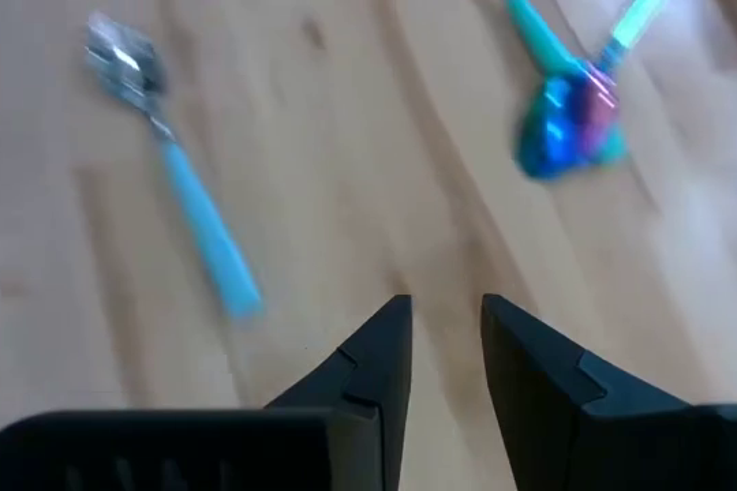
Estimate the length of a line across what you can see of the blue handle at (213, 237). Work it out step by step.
Physical span ≈ 9.3 cm
Edges: (168, 140), (248, 313)
Span in the image = √((248 − 168)² + (313 − 140)²) = 191 px
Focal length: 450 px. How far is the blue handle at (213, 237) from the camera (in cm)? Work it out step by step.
Depth = focal length × physical span / span in the image = 450 × 9.3 / 191 = 21.9 cm
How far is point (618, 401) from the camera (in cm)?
6.0
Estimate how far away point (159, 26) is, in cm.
22.5
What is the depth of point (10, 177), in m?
0.20
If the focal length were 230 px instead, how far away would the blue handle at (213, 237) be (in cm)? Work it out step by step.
Depth = focal length × physical span / span in the image = 230 × 9.3 / 191 = 11.2 cm
